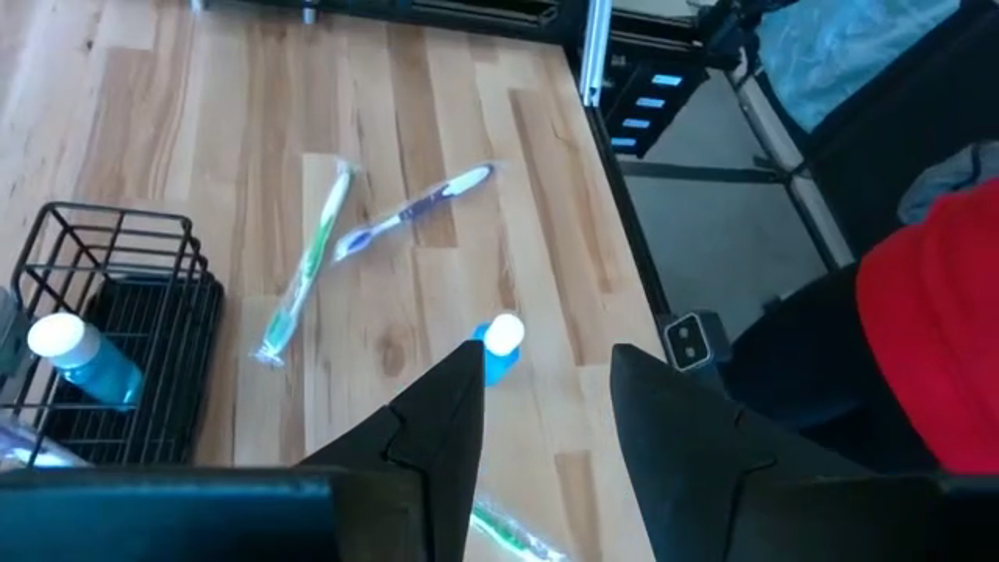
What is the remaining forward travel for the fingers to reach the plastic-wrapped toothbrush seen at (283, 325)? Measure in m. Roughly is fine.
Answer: 0.24
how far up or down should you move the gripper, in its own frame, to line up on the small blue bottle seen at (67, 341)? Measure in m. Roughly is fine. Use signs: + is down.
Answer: 0.05
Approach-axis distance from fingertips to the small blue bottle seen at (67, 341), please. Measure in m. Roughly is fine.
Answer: 0.12
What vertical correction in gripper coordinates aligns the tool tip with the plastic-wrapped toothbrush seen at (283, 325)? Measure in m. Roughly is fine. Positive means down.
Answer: 0.10
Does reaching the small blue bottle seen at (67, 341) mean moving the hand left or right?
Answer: left
